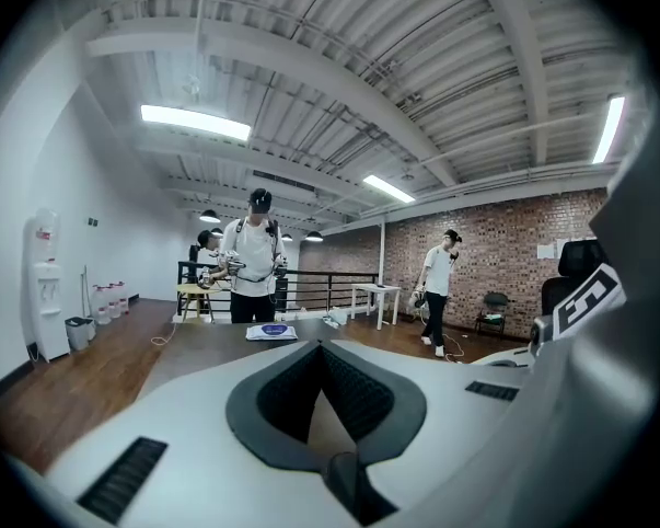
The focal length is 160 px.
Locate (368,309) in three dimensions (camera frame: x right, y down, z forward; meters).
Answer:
(0.903, 1.073, 3.803)

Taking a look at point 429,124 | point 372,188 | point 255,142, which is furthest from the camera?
point 372,188

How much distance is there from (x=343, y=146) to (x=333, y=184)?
40.25 inches

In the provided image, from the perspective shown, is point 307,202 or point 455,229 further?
point 307,202

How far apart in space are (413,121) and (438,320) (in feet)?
8.982

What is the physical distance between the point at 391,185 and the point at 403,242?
1937 millimetres

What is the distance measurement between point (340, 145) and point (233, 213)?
4.681 metres

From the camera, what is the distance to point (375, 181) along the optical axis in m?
2.319

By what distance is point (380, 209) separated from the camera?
4164 mm

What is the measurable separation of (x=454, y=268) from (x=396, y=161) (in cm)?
240.7

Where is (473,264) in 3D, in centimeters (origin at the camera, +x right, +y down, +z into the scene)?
(278.5, 5.0, 267.9)

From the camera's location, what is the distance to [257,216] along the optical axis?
3.949 feet

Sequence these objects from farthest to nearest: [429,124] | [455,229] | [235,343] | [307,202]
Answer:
1. [307,202]
2. [455,229]
3. [429,124]
4. [235,343]

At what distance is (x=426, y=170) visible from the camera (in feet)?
8.936

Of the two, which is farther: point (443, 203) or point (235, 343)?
point (443, 203)

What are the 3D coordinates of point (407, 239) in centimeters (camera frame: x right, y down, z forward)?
(194.4, -59.6, 390.6)

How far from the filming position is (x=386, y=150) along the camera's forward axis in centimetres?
233.9

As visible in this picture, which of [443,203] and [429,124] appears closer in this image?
[429,124]

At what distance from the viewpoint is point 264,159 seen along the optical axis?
97.65 inches

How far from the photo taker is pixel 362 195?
3.838m

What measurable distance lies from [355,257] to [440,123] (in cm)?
422.5

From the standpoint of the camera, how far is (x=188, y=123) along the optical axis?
0.969 m

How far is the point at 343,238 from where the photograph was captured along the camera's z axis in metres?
5.921
